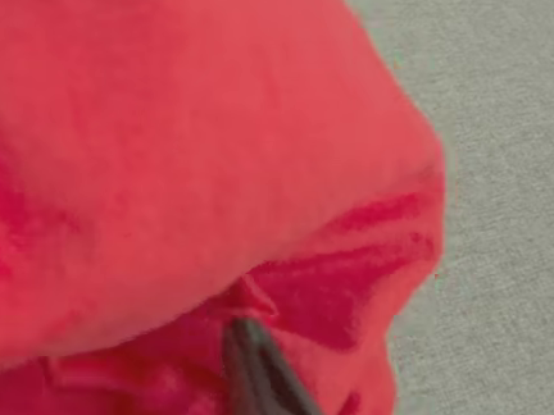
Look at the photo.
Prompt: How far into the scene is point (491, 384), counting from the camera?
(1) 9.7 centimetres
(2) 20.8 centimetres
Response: 2

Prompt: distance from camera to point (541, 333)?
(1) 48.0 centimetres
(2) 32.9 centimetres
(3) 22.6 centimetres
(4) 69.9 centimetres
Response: 3

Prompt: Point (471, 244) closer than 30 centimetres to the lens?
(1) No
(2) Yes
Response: 2

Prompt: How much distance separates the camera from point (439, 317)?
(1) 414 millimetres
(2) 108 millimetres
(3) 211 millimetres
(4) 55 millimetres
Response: 3

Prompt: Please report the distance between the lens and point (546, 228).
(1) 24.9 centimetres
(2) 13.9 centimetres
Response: 1

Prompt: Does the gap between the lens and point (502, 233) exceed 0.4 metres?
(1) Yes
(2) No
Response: 2

